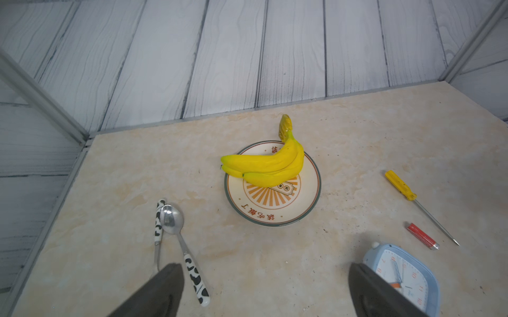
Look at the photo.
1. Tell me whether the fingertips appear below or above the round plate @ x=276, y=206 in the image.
below
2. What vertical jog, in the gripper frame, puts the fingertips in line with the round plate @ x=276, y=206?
down by 13.0 cm
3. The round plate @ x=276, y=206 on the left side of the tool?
no
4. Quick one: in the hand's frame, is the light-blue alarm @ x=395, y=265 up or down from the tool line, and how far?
down by 15.2 cm
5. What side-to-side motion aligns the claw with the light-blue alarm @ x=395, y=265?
right by 20.2 cm
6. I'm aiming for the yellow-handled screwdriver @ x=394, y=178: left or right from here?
right
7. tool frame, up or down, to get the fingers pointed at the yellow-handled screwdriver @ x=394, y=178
down
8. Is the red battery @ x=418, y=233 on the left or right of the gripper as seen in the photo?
right
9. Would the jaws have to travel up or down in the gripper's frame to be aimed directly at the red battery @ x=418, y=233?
down
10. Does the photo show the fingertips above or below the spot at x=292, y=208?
below
